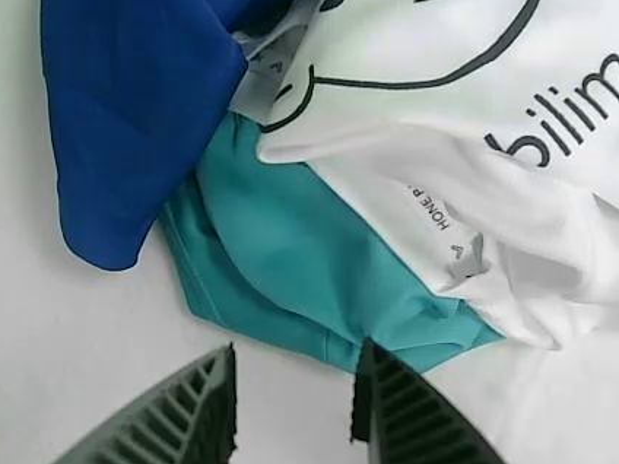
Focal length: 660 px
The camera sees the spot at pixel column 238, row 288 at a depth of 0.27 metres.
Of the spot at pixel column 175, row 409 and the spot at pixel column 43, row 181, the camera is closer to the spot at pixel column 175, row 409.
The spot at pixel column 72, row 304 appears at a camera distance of 0.31 metres.
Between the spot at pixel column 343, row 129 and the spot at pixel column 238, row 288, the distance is 0.11 metres.
